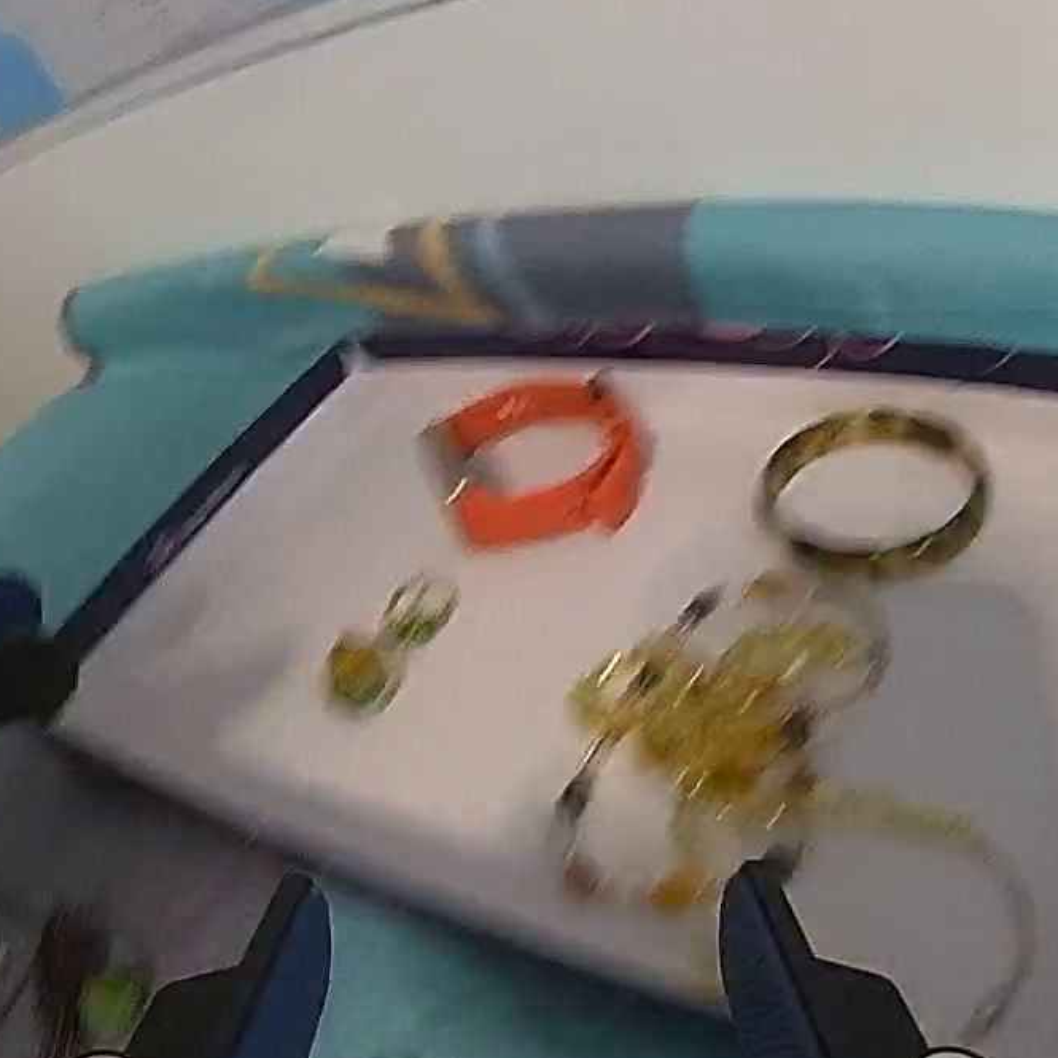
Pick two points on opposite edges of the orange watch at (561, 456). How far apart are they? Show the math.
Physical span ≈ 5.8 cm
Edges: (436, 476), (642, 444)
Span in the image = √((642 − 436)² + (476 − 444)²) = 208 px
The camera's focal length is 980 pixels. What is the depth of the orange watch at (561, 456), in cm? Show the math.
Distance = focal length × physical span ÷ span in the image = 980 × 5.8 ÷ 208 = 27.3 cm
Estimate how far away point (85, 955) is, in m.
0.224
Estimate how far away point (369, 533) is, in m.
0.306
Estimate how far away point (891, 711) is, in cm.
19.9
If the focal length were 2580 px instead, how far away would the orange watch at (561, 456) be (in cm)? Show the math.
Distance = focal length × physical span ÷ span in the image = 2580 × 5.8 ÷ 208 = 71.9 cm
